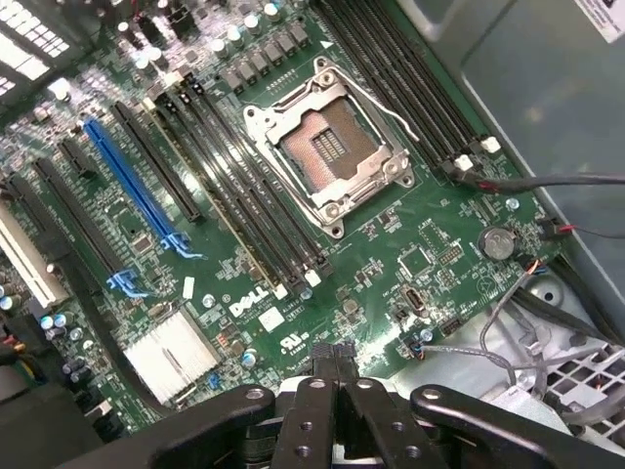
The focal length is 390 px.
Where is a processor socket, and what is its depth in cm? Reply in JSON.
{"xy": [326, 142], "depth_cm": 24.6}
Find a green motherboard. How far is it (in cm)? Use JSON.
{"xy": [406, 273], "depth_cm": 24.7}
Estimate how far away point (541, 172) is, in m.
0.235
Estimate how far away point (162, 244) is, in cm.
23.5
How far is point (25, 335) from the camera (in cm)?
22.8
